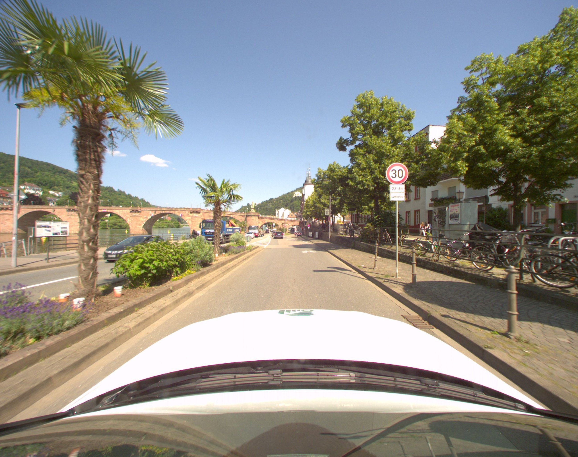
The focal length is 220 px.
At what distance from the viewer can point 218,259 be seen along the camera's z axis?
32.1 feet

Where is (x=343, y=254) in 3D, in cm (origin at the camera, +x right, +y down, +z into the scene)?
(278, 148, 1189)

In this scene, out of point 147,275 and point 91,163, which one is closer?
point 91,163

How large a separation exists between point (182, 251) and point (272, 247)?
42.1ft

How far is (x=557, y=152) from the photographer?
833 centimetres

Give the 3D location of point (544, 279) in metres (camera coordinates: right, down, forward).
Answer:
(5.57, 1.13, 4.79)

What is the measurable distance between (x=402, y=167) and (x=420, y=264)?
3.64 meters

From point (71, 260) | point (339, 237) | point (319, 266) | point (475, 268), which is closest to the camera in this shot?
point (475, 268)

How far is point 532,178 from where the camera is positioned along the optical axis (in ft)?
37.6

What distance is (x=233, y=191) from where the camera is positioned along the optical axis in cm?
1046

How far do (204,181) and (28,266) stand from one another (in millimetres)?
8999

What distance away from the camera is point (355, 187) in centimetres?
1261

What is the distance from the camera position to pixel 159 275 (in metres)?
5.52

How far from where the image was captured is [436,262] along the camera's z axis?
7003mm

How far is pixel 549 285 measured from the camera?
14.3 ft

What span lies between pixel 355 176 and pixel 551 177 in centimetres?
864

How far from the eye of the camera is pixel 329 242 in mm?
25141

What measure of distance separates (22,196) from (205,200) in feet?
26.2

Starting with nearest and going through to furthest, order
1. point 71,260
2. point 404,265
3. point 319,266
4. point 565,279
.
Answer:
point 565,279, point 404,265, point 319,266, point 71,260

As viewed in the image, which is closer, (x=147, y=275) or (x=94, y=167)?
(x=94, y=167)

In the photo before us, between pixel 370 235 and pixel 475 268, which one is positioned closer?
pixel 475 268

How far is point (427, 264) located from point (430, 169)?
6331mm

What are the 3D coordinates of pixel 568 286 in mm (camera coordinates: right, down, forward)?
(5059, 1074, 3977)
